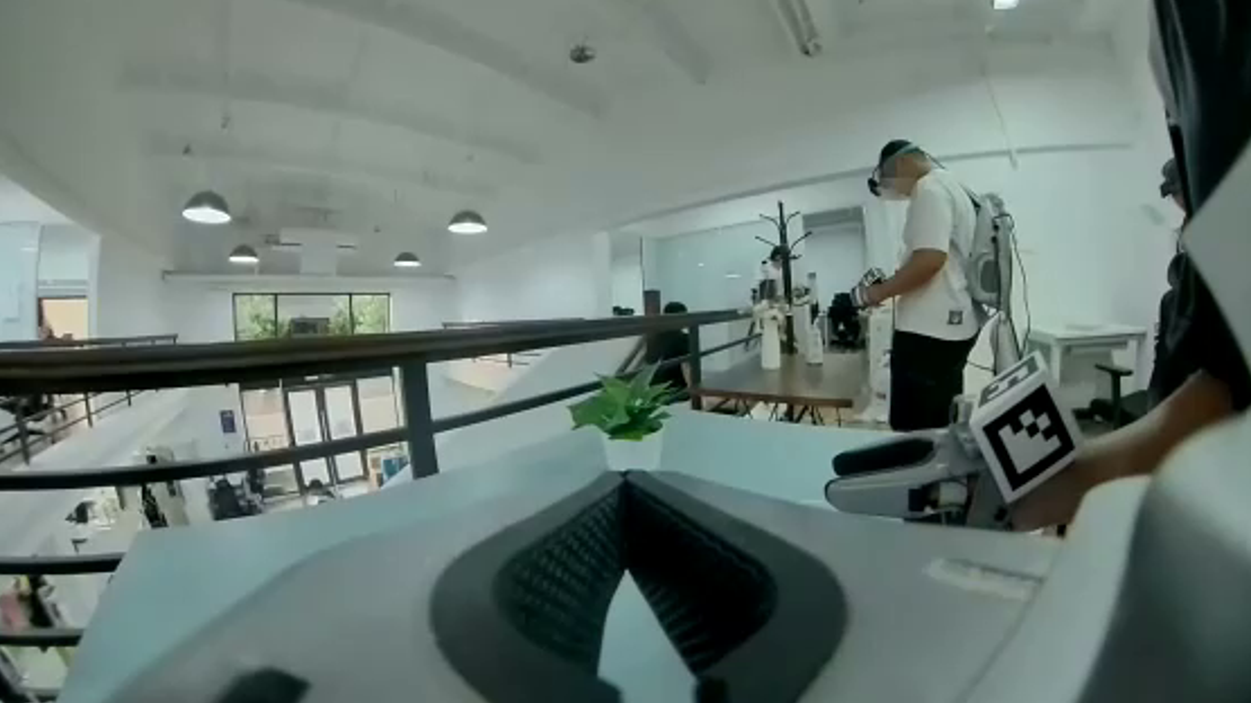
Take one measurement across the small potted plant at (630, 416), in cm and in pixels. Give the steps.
True size ≈ 14.4 cm
Edges: (602, 384), (659, 448)
Size in the image = √((659 - 602)² + (448 - 384)²) = 86 px
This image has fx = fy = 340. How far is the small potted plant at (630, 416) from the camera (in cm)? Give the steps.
Depth = focal length · true size / size in the image = 340 · 14.4 / 86 = 56.9 cm
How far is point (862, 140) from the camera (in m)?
2.425
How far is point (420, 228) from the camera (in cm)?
584.9
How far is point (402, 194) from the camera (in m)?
5.028
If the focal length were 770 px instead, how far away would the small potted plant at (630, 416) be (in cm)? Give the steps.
Depth = focal length · true size / size in the image = 770 · 14.4 / 86 = 128.9 cm
